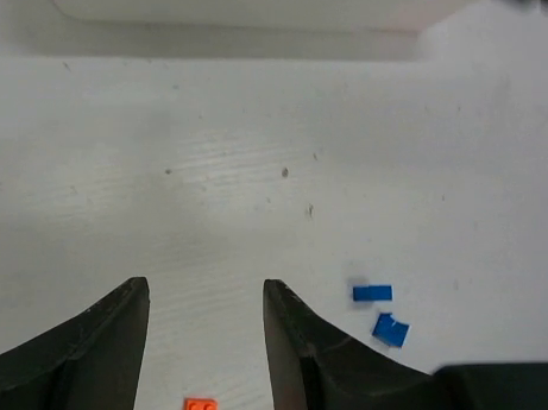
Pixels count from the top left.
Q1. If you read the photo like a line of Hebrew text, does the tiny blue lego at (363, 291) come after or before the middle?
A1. before

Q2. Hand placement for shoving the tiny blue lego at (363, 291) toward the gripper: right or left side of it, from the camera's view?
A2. right

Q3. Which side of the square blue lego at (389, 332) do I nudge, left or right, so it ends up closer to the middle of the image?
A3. right

